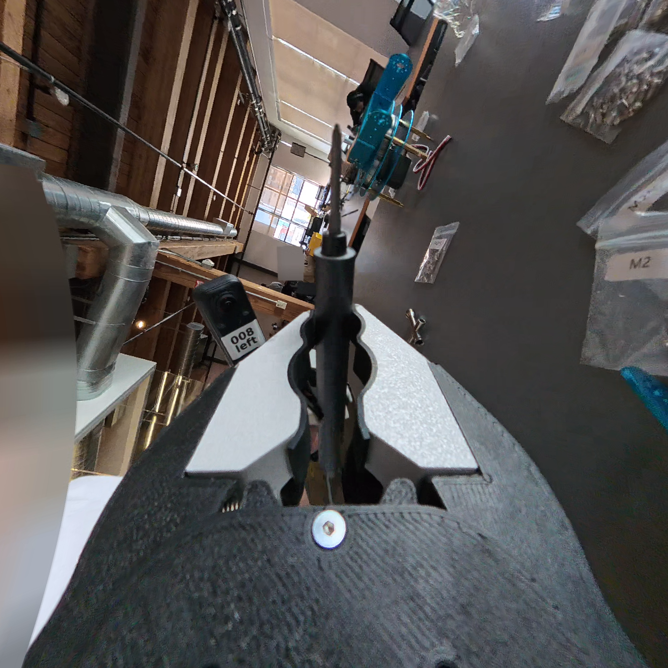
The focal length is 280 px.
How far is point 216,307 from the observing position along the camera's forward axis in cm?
25.6

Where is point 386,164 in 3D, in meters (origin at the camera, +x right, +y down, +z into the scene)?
(0.073, -0.236, 0.390)

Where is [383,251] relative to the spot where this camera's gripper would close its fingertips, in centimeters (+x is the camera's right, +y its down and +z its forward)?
(8.1, -11.9, 29.5)

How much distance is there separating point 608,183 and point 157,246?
10.645ft

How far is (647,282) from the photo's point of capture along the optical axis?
0.356 feet

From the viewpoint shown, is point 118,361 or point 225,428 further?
point 118,361

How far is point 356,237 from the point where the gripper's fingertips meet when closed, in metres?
2.426

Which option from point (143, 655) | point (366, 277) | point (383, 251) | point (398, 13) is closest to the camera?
point (143, 655)

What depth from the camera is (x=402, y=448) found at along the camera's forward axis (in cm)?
6.8

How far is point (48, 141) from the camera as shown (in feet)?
8.003

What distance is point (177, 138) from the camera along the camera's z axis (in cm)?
421.0

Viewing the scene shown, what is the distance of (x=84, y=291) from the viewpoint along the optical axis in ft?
9.242

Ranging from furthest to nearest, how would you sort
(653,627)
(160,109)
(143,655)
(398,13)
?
(160,109)
(398,13)
(653,627)
(143,655)

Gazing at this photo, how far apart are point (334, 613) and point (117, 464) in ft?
15.891

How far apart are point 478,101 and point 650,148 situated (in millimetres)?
240

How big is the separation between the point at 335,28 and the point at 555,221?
607.9cm

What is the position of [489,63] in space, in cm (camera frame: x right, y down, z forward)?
(16.9, -29.3, 30.3)

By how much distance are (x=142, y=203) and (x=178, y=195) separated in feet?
2.550

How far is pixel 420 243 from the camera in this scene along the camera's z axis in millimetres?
327

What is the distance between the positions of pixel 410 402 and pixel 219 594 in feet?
0.191

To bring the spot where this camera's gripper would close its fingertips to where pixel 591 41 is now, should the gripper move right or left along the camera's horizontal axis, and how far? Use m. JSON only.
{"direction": "right", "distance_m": 0.155}

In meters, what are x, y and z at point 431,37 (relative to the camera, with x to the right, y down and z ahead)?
(0.710, -2.158, 2.039)

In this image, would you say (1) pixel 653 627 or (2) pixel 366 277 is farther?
(2) pixel 366 277

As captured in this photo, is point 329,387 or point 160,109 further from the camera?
point 160,109

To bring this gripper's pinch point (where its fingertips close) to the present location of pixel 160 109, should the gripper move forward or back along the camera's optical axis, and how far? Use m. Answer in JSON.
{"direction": "forward", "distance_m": 3.350}

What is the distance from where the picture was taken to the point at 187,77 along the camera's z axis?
4032 mm

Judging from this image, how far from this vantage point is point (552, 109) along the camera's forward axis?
193mm
